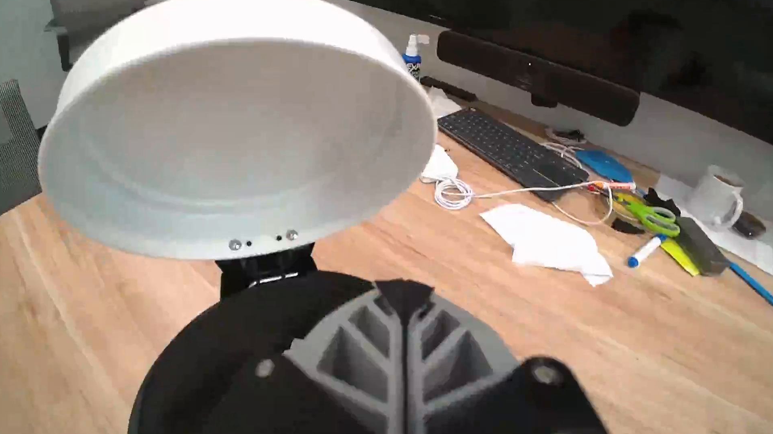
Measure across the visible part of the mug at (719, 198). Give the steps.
True span ≈ 9.9 cm
Edge pixels: (697, 184), (741, 212)
Span in the image = √((741 - 697)² + (212 - 184)²) = 52 px
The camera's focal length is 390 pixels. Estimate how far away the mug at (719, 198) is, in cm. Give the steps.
Distance = focal length · true span / span in the image = 390 · 9.9 / 52 = 74.2 cm
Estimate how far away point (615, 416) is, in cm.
41.5
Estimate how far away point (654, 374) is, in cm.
46.2
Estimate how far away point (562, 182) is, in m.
0.772
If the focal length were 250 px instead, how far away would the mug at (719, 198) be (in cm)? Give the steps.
Distance = focal length · true span / span in the image = 250 · 9.9 / 52 = 47.6 cm
